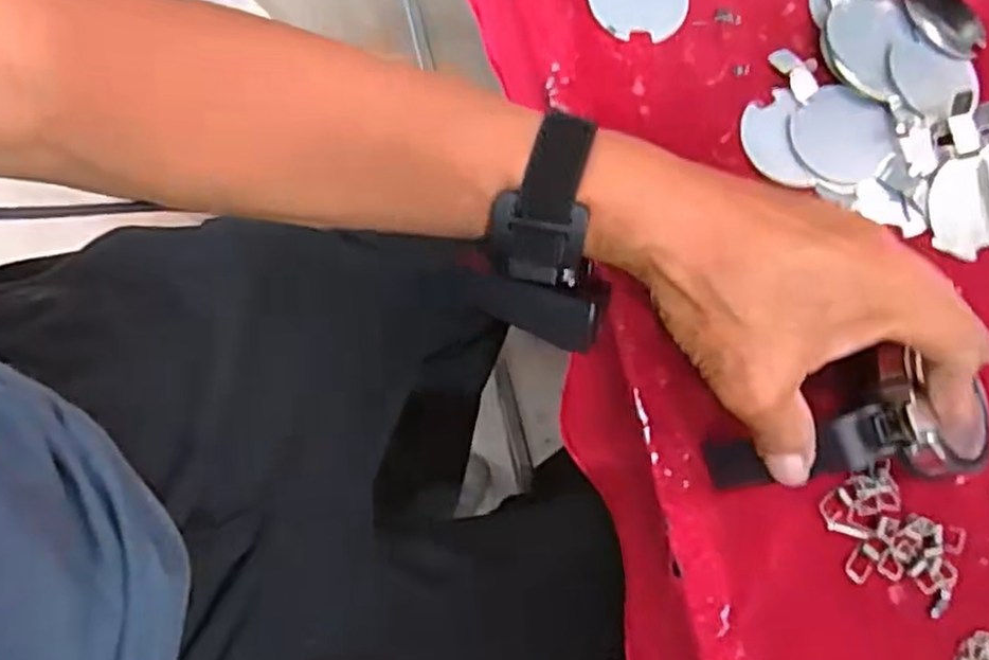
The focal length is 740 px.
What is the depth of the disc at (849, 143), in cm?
38.5
